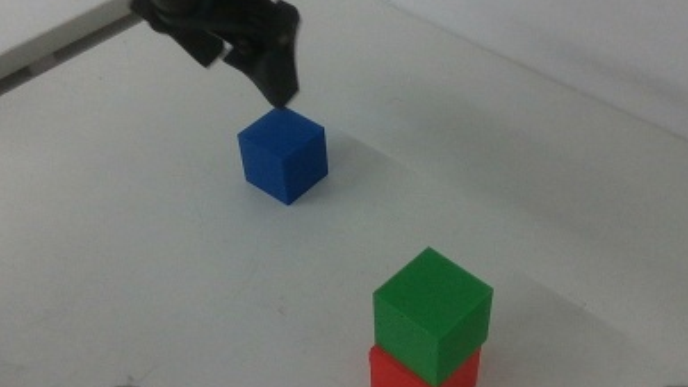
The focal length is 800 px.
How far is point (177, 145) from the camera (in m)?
0.706
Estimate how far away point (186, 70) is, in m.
0.776
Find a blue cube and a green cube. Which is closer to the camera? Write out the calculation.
Blue cube: pixel (282, 138), depth ≈ 63.3 cm
Green cube: pixel (434, 298), depth ≈ 45.5 cm
Compare the depths: 45.5 < 63.3
Answer: green cube
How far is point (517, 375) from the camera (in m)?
0.544
